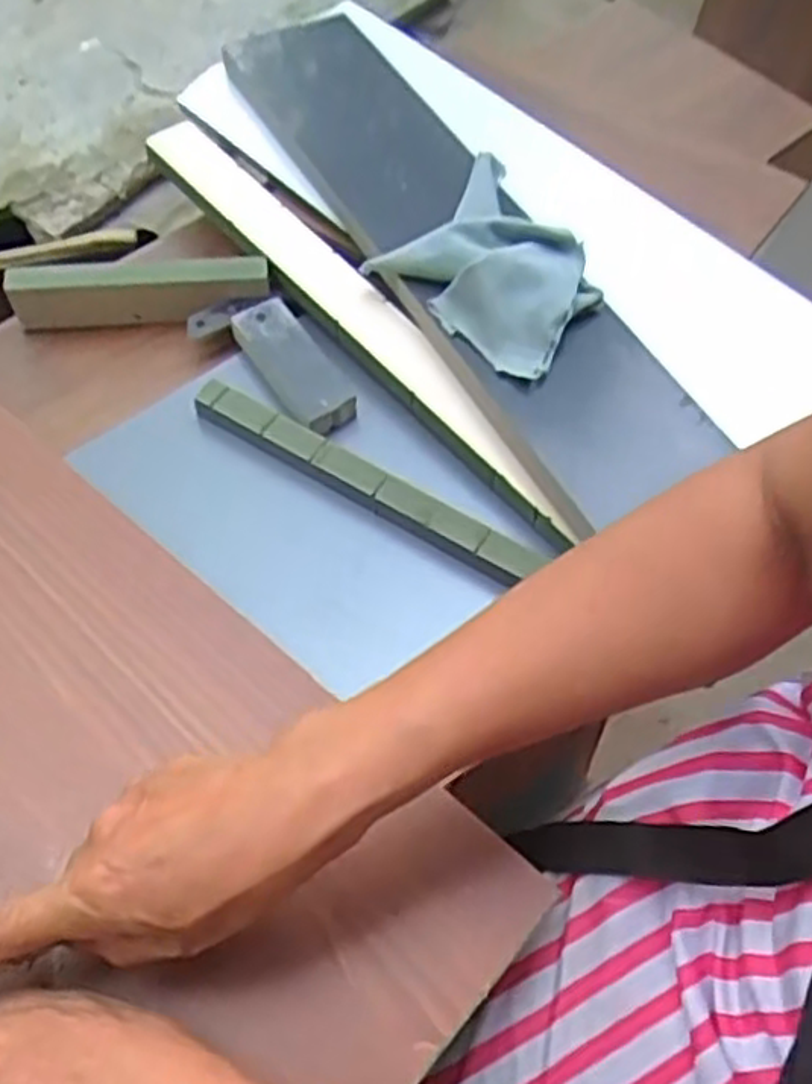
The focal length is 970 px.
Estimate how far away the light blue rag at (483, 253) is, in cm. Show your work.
Edge pixels: (402, 245), (541, 379)
True size ≈ 10.6 cm
Apparent size = √((541 - 402)² + (379 - 245)²) = 193 px
Distance from the camera = focal length × true size / apparent size = 970 × 10.6 / 193 = 53.3 cm
